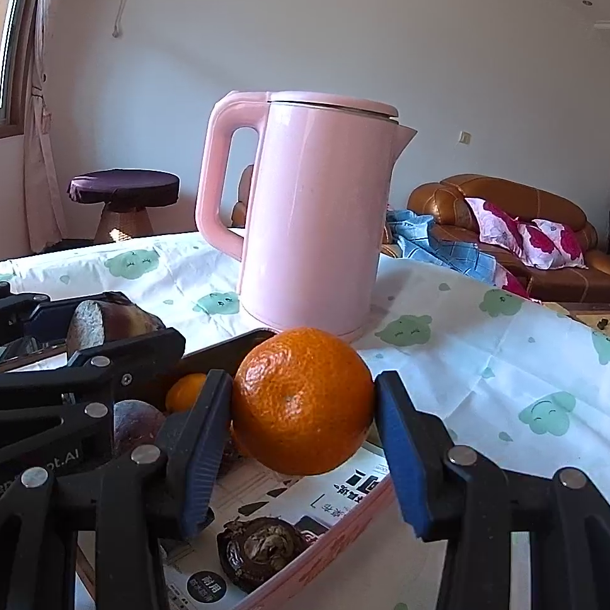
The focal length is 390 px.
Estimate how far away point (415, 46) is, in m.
2.269
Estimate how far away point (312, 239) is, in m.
0.335
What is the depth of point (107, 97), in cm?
197.4
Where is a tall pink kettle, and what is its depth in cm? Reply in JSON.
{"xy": [308, 248], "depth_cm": 33.9}
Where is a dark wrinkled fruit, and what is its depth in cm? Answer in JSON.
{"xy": [137, 419], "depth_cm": 18.2}
